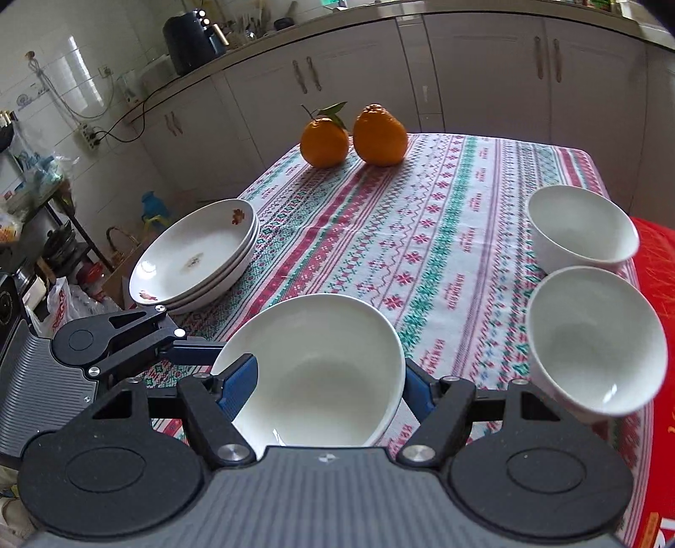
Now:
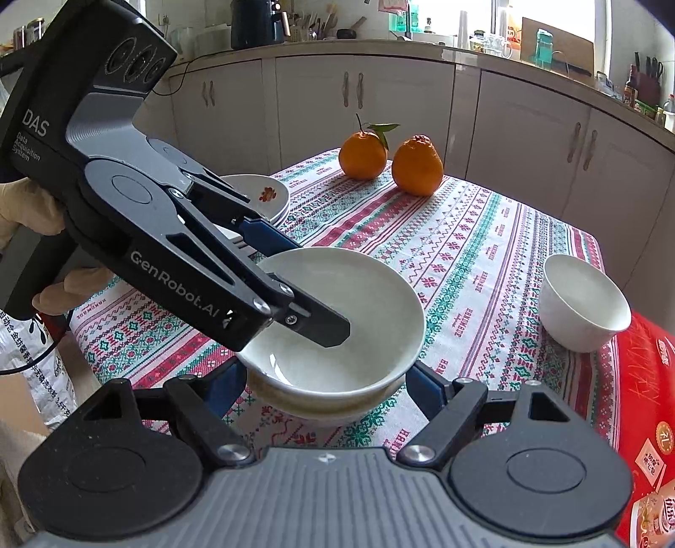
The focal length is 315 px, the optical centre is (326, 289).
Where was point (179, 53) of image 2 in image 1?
[132, 97]
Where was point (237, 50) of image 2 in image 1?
[184, 75]
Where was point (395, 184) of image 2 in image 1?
[363, 161]
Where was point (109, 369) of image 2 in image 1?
hidden
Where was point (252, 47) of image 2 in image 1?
[197, 67]
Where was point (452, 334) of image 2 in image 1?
[445, 308]
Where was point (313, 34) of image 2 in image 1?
[251, 34]
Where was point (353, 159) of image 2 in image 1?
[315, 149]
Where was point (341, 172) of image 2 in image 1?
[308, 165]
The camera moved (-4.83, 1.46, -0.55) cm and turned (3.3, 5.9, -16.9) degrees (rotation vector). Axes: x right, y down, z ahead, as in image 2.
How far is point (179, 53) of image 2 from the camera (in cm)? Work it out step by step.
Same point in image 1: (132, 97)
Lens distortion: too large to triangulate
Depth by eye ≈ 129.5 cm
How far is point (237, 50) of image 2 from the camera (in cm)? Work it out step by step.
Same point in image 1: (184, 75)
Lens distortion: too large to triangulate
Depth by eye ≈ 112.1 cm
